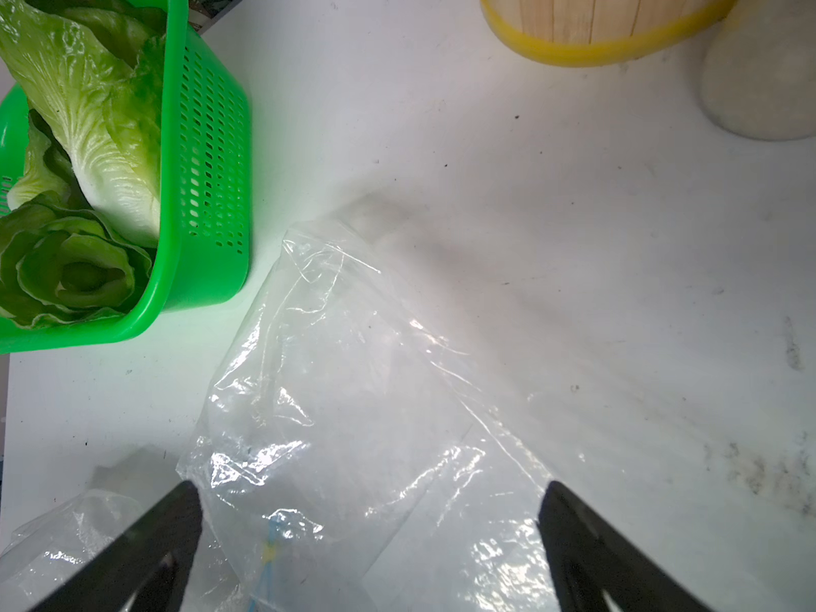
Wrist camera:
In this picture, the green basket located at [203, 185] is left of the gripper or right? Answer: left
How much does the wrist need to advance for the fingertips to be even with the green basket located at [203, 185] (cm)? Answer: 19.5
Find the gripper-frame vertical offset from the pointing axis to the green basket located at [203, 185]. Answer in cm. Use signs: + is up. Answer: 4.8
